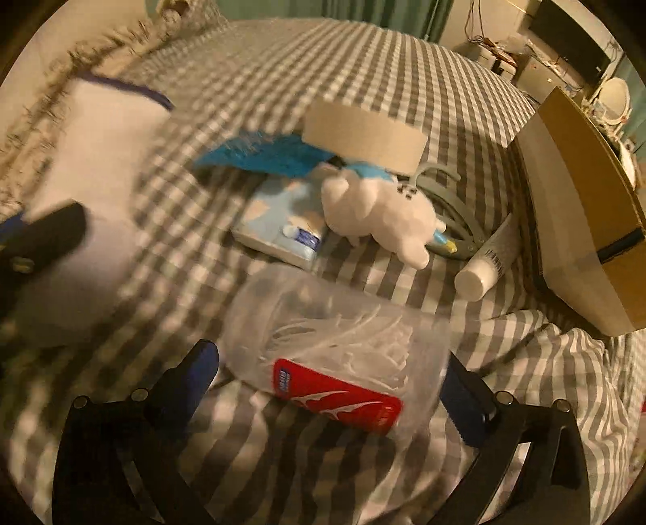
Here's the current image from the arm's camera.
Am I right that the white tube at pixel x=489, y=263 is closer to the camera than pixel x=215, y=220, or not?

yes

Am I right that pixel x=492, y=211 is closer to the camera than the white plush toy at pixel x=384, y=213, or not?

no

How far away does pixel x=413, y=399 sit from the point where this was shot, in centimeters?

7.7 centimeters

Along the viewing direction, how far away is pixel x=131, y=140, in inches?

2.9 inches

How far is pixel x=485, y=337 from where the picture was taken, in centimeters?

10.8 centimeters

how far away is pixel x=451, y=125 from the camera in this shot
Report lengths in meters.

0.196 meters

